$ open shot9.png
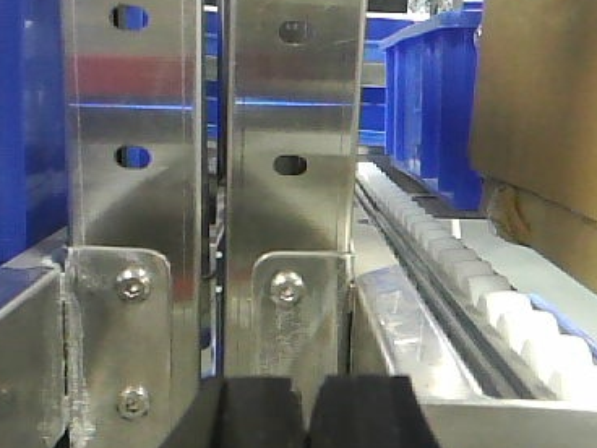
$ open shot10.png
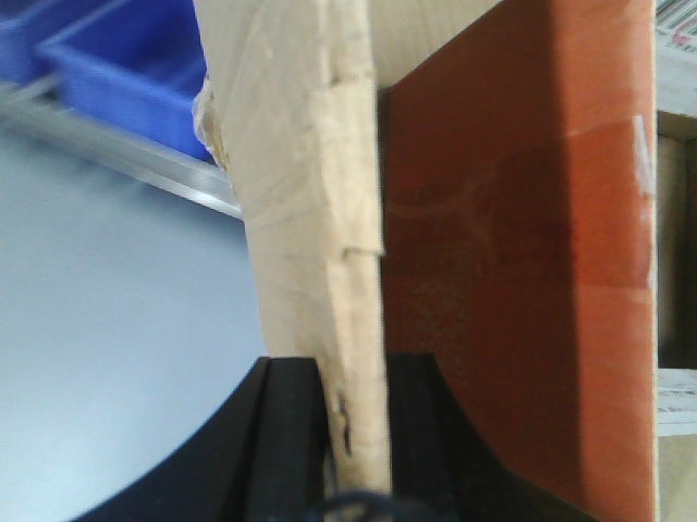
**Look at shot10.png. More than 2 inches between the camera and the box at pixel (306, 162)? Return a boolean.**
true

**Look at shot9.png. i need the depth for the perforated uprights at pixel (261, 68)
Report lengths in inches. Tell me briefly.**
Close to 11.1 inches.

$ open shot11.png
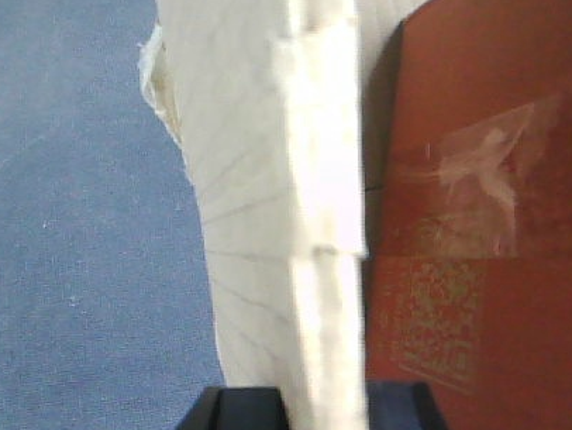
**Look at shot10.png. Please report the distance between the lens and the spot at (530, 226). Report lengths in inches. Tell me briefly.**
It's about 6.1 inches away.

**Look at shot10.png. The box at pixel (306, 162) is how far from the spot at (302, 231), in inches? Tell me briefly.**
They're about 0.6 inches apart.

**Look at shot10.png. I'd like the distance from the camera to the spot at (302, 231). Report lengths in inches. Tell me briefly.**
Estimated at 4.1 inches.

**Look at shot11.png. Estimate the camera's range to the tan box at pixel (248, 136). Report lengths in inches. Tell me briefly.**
I'd say 4.2 inches.

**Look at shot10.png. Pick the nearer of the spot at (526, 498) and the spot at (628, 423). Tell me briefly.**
Looks like the spot at (526, 498).

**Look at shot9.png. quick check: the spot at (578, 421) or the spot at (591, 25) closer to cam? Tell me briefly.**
The spot at (578, 421) is in front.

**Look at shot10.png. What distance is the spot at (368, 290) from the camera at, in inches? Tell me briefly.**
The depth is 3.3 inches.

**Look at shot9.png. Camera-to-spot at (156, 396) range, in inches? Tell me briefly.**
Estimated at 11.2 inches.

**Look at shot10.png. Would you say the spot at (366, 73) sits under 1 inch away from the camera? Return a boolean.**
false

